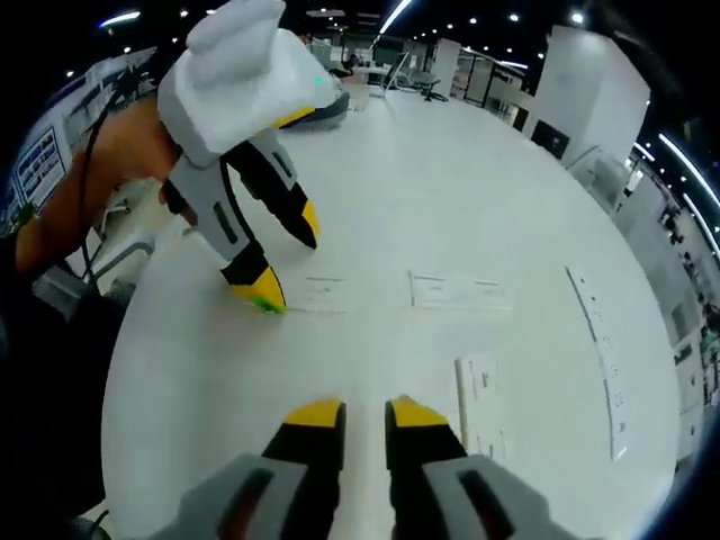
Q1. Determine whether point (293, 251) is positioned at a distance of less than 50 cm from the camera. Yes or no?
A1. Yes.

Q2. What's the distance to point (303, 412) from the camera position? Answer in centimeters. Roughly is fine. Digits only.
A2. 9

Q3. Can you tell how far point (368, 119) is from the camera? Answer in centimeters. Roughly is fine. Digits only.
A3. 49

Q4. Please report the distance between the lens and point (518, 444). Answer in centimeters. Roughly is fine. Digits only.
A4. 13

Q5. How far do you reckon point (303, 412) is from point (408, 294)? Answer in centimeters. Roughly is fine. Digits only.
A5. 14

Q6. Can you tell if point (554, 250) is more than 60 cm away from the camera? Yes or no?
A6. No.

